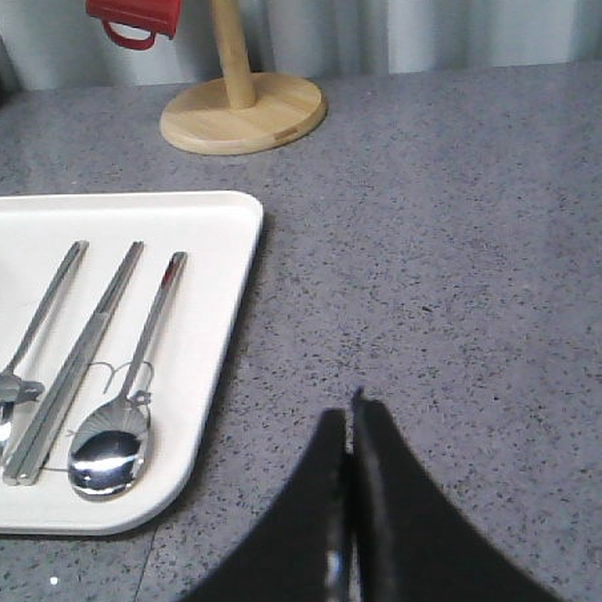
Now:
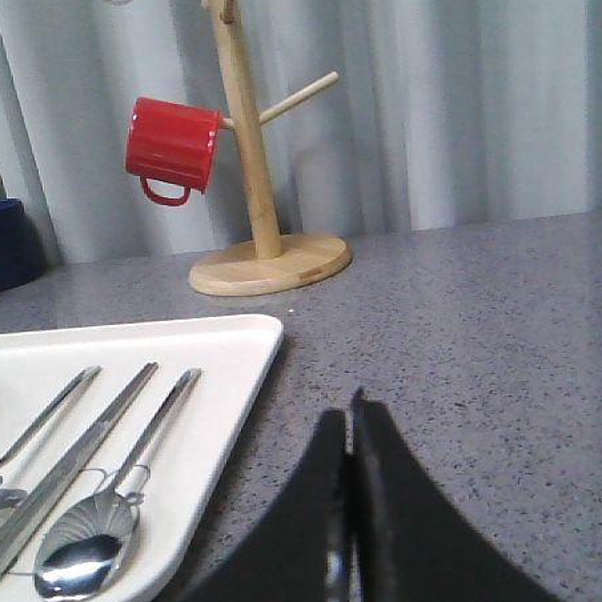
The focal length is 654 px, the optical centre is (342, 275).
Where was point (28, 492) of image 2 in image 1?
[46, 386]
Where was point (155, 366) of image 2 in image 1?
[141, 246]
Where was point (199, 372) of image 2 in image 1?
[185, 256]
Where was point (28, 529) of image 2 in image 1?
[54, 427]
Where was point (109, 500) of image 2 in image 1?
[124, 406]
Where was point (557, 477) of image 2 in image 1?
[503, 392]
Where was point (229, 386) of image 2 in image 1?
[216, 275]
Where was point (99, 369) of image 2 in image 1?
[86, 245]
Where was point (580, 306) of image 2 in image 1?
[544, 196]
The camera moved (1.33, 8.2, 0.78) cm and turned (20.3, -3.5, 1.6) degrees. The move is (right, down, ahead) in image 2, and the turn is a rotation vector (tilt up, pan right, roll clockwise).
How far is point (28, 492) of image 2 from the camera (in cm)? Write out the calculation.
Match in image 1: (46, 386)
Lens distortion: small
Corrected for the turn = (46, 386) rotated by (-20.3, 3.5, -1.6) degrees = (63, 654)
Shift in y = 654 - 492 = 162 px
Pixels from centre = 654 - 275 = 379 px
Depth = (focal length × move down - pixels from centre × move ahead) / shift = (654 × 8.2 - 379 × 0.78) / 162 = (5362.8 - 295.62) / 162 = 5067.18 / 162 = 31.3 cm
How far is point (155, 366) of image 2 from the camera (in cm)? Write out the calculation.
Match in image 1: (141, 246)
Lens distortion: small
Corrected for the turn = (141, 246) rotated by (-20.3, 3.5, -1.6) degrees = (178, 488)
Shift in y = 488 - 366 = 122 px
Pixels from centre = 488 - 275 = 213 px
Depth = (focal length × move down - pixels from centre × move ahead) / shift = (654 × 8.2 - 213 × 0.78) / 122 = (5362.8 - 166.14) / 122 = 5196.66 / 122 = 42.6 cm
